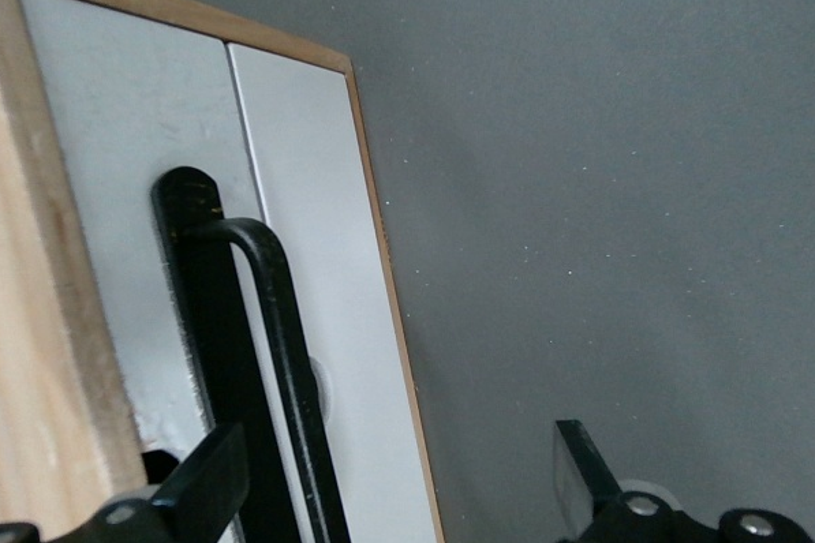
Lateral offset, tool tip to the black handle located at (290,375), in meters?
It's 0.040 m to the left.
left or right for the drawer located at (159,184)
I'm going with left.
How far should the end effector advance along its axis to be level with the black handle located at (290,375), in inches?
Around 0.8 in to go.
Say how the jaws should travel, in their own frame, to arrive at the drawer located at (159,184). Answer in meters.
The gripper should go 0.083 m to the left, 0.085 m up and 0.022 m forward.
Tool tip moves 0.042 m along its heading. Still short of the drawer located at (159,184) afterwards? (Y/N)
N
